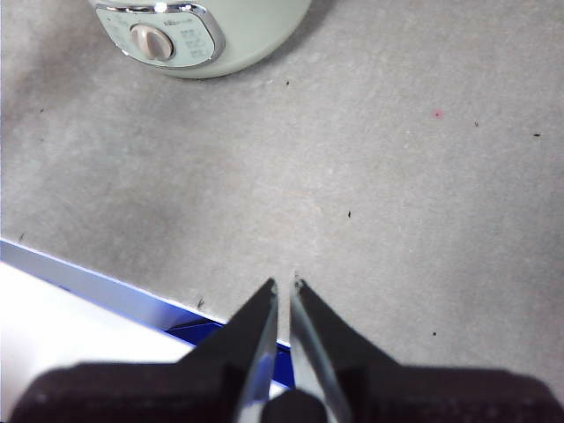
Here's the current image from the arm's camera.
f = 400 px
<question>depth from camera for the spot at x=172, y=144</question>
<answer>43.2 centimeters.</answer>
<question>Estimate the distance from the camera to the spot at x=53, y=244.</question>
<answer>41.5 centimeters.</answer>
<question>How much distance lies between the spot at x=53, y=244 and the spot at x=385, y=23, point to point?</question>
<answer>42.4 centimeters.</answer>
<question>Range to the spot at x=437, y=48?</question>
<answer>41.4 centimeters.</answer>
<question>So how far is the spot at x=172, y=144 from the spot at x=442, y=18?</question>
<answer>31.9 centimeters.</answer>
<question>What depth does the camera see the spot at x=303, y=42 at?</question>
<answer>44.5 centimeters.</answer>
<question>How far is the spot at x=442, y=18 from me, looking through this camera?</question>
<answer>42.5 centimeters.</answer>
